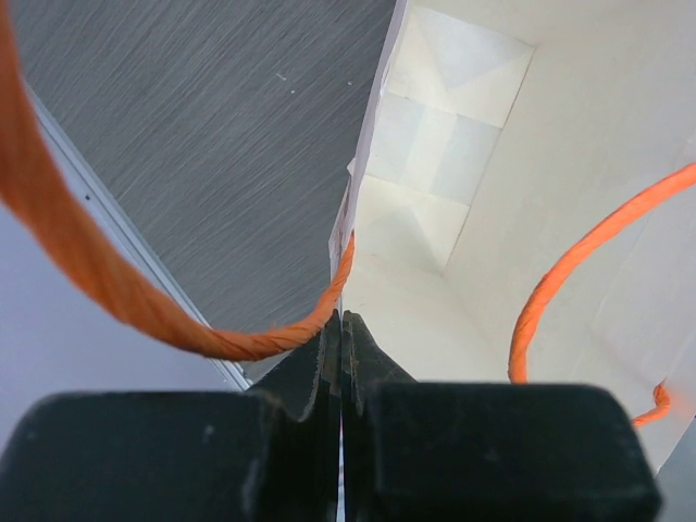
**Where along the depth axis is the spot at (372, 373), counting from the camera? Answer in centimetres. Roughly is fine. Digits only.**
9

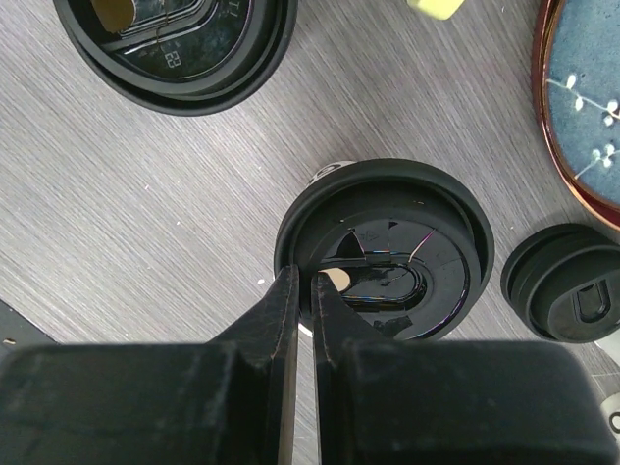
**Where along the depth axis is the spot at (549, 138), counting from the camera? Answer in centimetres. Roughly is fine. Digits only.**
23

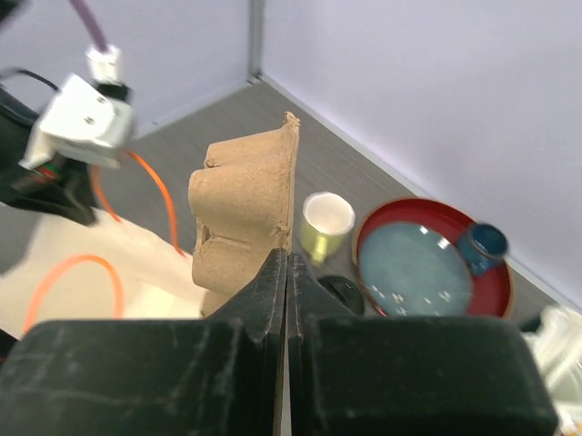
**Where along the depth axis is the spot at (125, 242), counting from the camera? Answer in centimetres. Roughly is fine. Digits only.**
36

